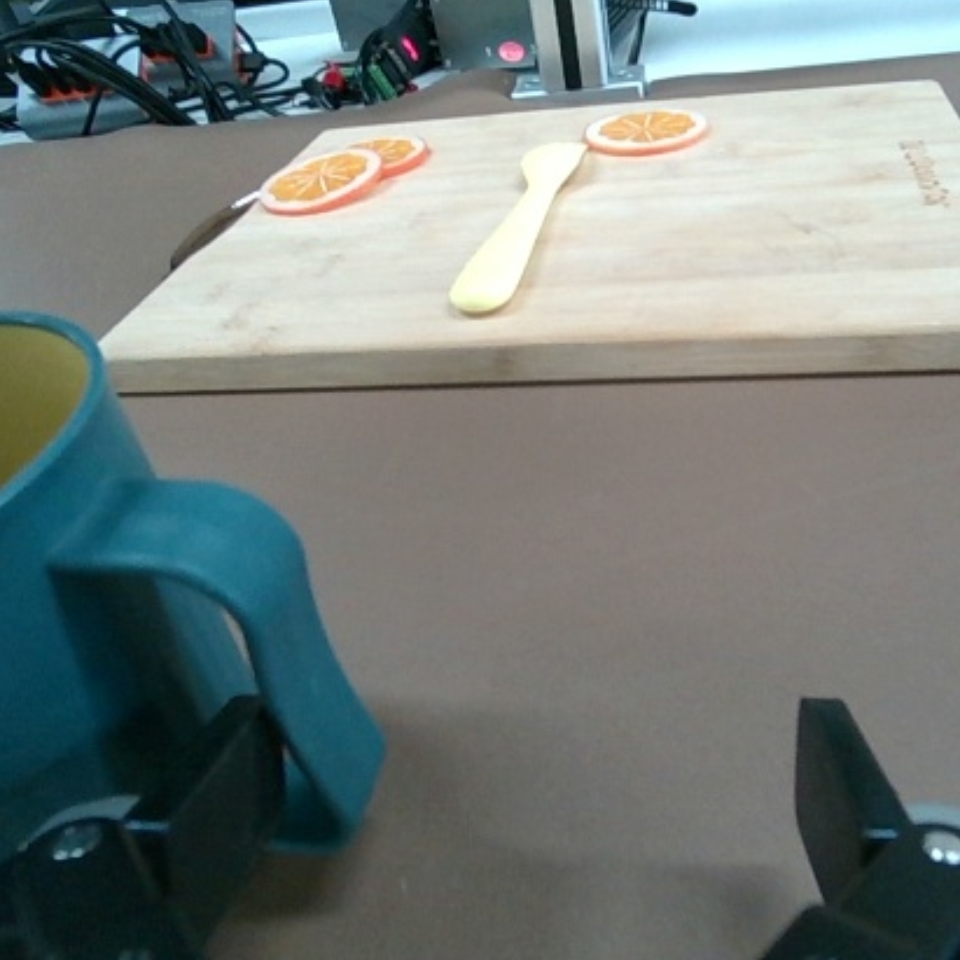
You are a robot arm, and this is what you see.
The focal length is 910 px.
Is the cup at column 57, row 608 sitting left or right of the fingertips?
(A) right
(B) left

B

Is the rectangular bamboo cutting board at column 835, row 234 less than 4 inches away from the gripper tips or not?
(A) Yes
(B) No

B

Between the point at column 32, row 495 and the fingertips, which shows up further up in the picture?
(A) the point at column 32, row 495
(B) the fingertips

A

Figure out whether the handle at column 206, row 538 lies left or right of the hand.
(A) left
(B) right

A

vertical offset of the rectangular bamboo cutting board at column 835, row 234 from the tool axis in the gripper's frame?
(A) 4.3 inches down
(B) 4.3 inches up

B

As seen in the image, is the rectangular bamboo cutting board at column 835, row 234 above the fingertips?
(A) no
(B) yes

B

